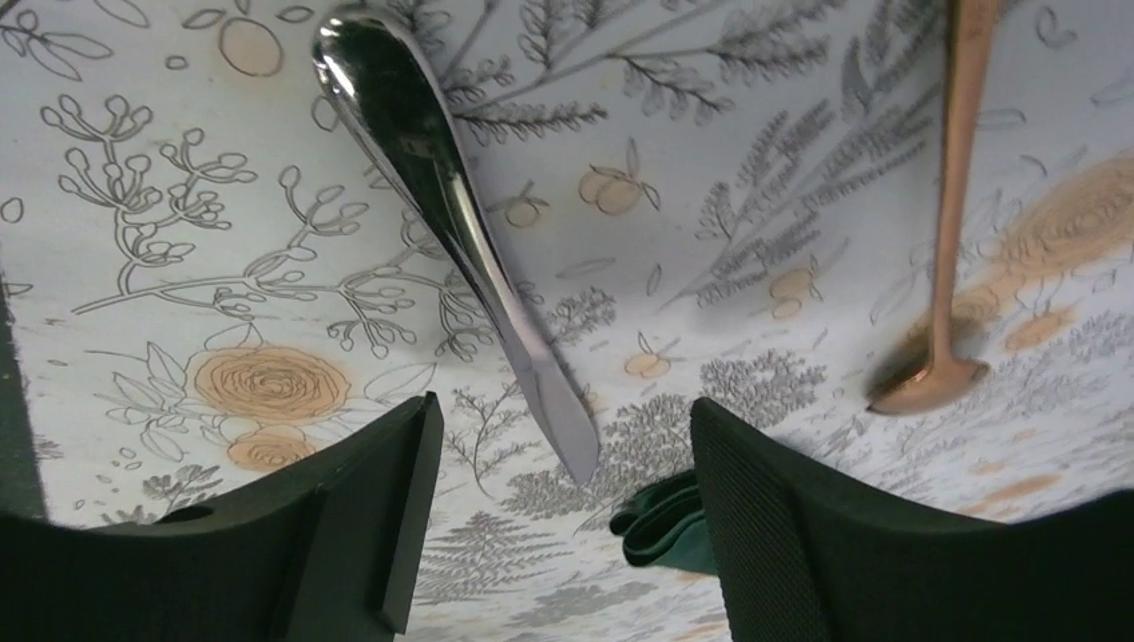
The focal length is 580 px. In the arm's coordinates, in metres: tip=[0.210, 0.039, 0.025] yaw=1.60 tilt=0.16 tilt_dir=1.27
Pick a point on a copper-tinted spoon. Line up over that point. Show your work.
Copper-tinted spoon: at (935, 380)
Going straight down, the gripper lands at: (553, 353)
Gap right in the picture ≈ 0.121 m
Gap up in the picture ≈ -0.026 m
Picture right, in the arm's axes = (cos(yaw), sin(yaw)) = (cos(1.60), sin(1.60)) = (-0.029, 1.000)
Picture up, in the arm's axes = (-sin(yaw), cos(yaw)) = (-1.000, -0.029)
Move = gap right · picture right + gap up · picture up = 0.121 · (-0.029, 1.000) + (-0.026) · (-1.000, -0.029) = (0.022, 0.122) m
New position = tip + move = (0.210, 0.039) + (0.022, 0.122) = (0.232, 0.161) m
Length of the move = √(0.022² + 0.122²) = 0.124 m
Lined up to begin with (within 0.02 m)? 0.124 ≥ 0.02, so no
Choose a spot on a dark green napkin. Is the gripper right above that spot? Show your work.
Dark green napkin: at (659, 518)
Going straight down, the gripper lands at: (553, 353)
Gap right in the picture ≈ 0.041 m
Gap up in the picture ≈ -0.111 m
Picture right, in the arm's axes = (cos(yaw), sin(yaw)) = (cos(1.60), sin(1.60)) = (-0.029, 1.000)
Picture up, in the arm's axes = (-sin(yaw), cos(yaw)) = (-1.000, -0.029)
Move = gap right · picture right + gap up · picture up = 0.041 · (-0.029, 1.000) + (-0.111) · (-1.000, -0.029) = (0.110, 0.044) m
New position = tip + move = (0.210, 0.039) + (0.110, 0.044) = (0.320, 0.083) m
Length of the move = √(0.110² + 0.044²) = 0.118 m
Lined up (within 0.02 m)? 0.118 ≥ 0.02, so no
